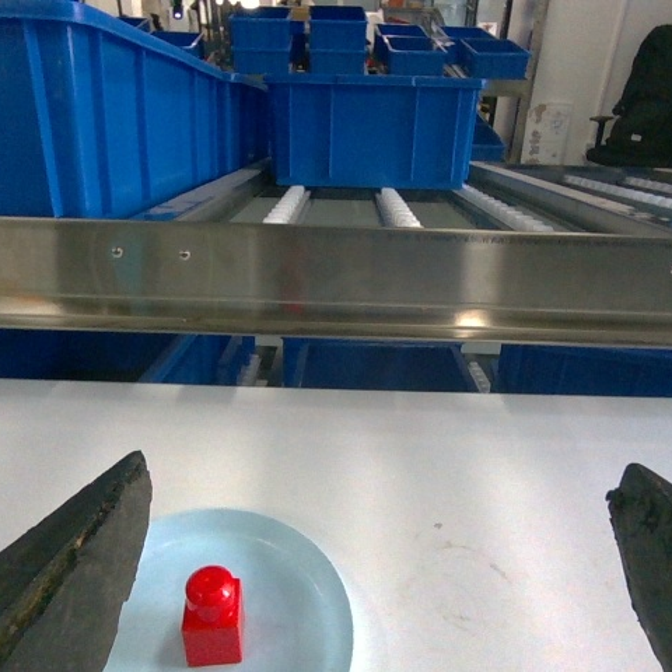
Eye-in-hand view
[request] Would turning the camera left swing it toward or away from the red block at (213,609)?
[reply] Toward.
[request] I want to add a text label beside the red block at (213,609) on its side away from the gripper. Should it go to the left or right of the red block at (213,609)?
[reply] Left.
